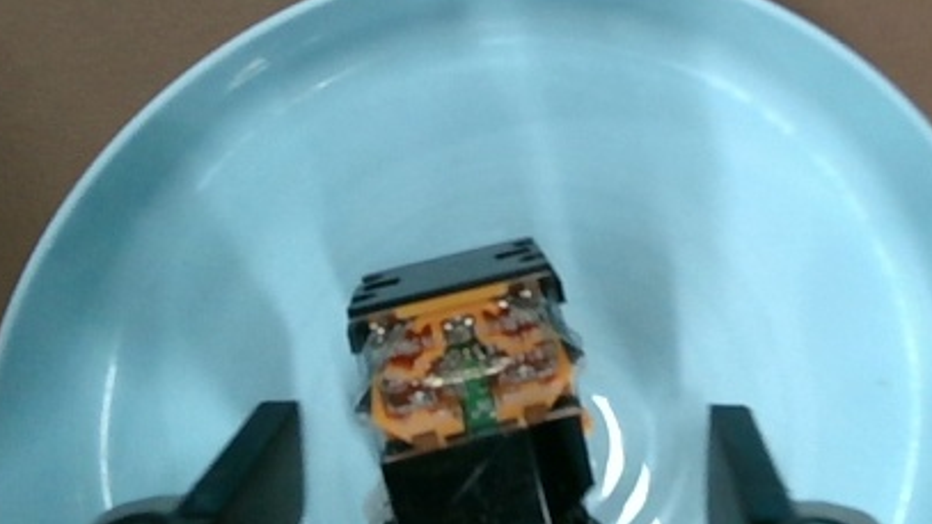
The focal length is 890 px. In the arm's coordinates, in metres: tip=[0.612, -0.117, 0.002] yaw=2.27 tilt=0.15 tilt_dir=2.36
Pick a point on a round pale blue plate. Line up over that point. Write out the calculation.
Round pale blue plate: at (782, 195)
Spot straight below the gripper: (503, 471)
Offset right in the picture ≈ 0.055 m
Offset up in the picture ≈ 0.049 m
Picture right, in the arm's axes = (cos(yaw), sin(yaw)) = (cos(2.27), sin(2.27)) = (-0.644, 0.765)
Picture up, in the arm's axes = (-sin(yaw), cos(yaw)) = (-0.765, -0.644)
Move = offset right * picture right + offset up * picture up = 0.055 * (-0.644, 0.765) + 0.049 * (-0.765, -0.644) = (-0.073, 0.011) m
Goal = tip + move = (0.612, -0.117) + (-0.073, 0.011) = (0.539, -0.106) m
Length of the move = sqrt((-0.073)^2 + 0.011^2) = 0.074 m
Lined up to begin with (within 0.02 m)? 0.074 >= 0.02, so no
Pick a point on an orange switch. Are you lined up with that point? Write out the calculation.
Orange switch: at (470, 413)
Spot straight below the gripper: (503, 471)
Offset right in the picture ≈ -0.007 m
Offset up in the picture ≈ 0.021 m
Picture right, in the arm's axes = (cos(yaw), sin(yaw)) = (cos(2.27), sin(2.27)) = (-0.644, 0.765)
Picture up, in the arm's axes = (-sin(yaw), cos(yaw)) = (-0.765, -0.644)
Move = offset right * picture right + offset up * picture up = -0.007 * (-0.644, 0.765) + 0.021 * (-0.765, -0.644) = (-0.012, -0.019) m
Goal = tip + move = (0.612, -0.117) + (-0.012, -0.019) = (0.600, -0.136) m
Length of the move = sqrt((-0.012)^2 + (-0.019)^2) = 0.022 m
Lined up (within 0.02 m)? 0.022 >= 0.02, so no
